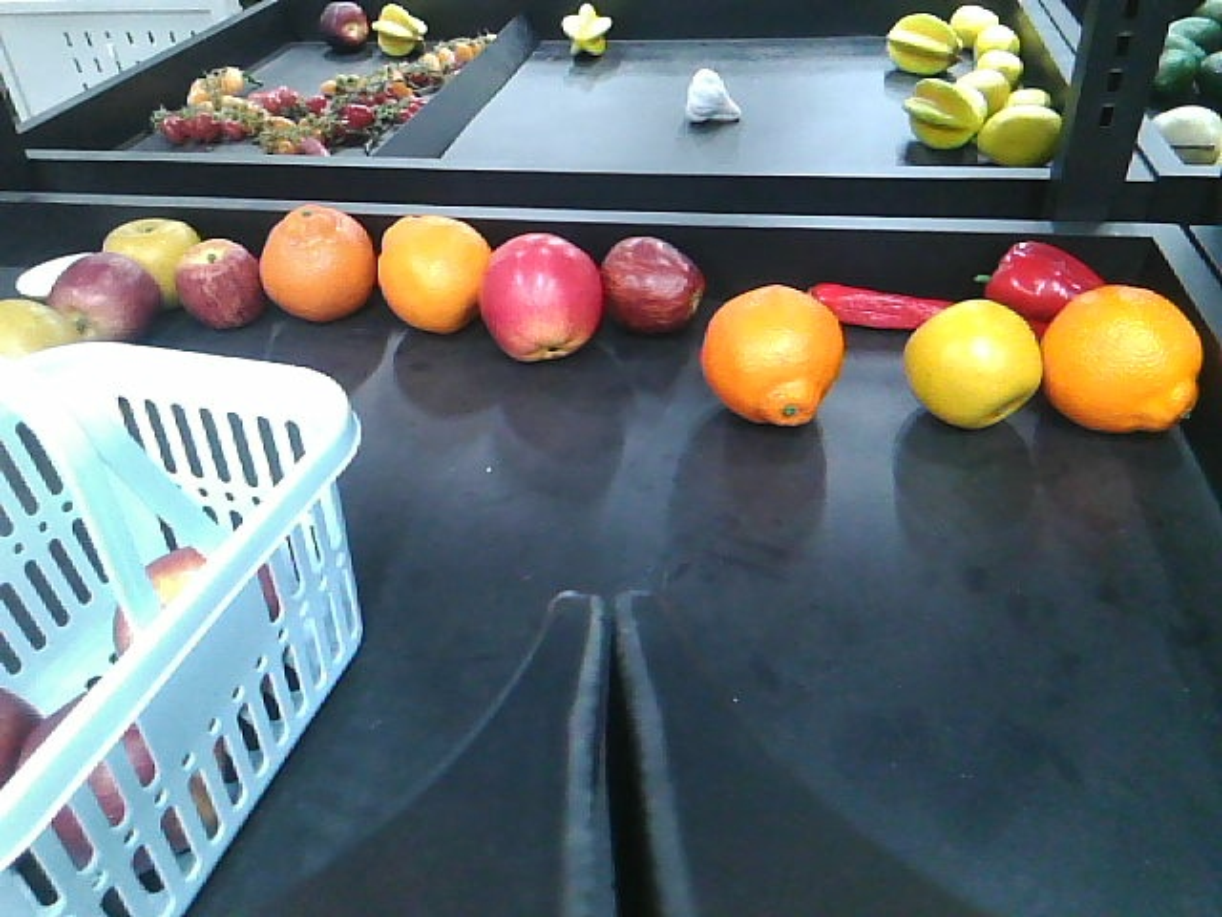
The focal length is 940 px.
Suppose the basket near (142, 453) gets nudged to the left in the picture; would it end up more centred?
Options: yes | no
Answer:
no
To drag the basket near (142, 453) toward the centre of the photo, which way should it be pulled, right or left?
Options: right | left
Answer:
right
